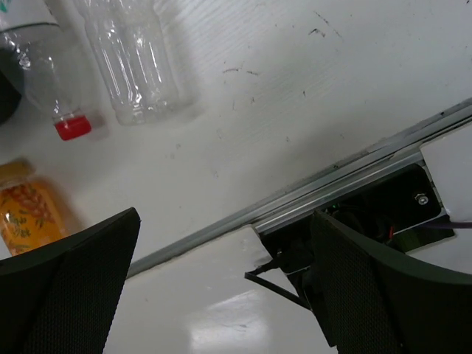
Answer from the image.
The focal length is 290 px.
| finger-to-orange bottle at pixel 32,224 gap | 11.6 inches. |
